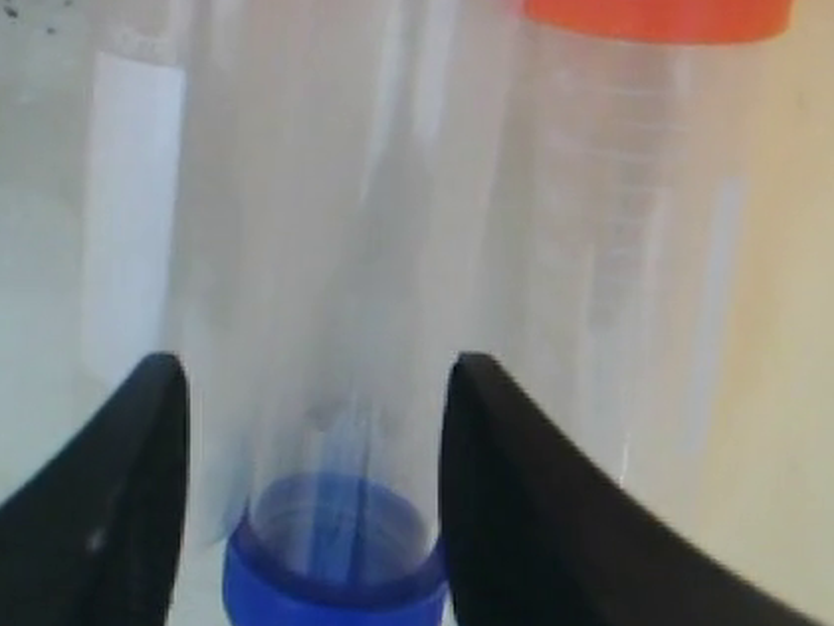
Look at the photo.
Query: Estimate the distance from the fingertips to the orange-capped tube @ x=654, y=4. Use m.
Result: 0.067 meters.
